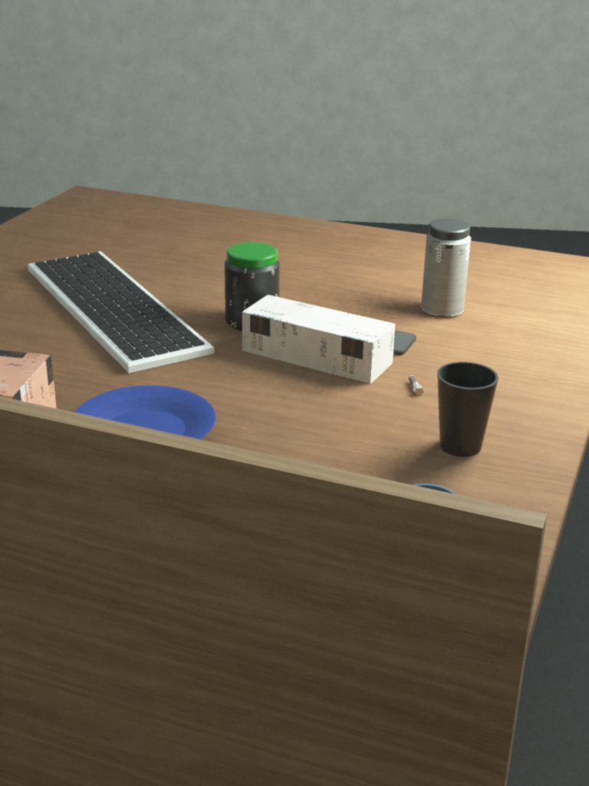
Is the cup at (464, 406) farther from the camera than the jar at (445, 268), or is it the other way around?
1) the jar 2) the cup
1
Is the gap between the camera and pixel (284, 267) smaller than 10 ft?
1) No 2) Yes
2
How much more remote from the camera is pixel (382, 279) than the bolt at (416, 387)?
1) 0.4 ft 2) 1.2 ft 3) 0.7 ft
2
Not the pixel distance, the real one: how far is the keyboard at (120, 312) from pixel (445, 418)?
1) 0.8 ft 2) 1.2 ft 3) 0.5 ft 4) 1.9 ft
4
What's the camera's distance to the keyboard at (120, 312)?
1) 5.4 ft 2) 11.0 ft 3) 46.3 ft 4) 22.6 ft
1
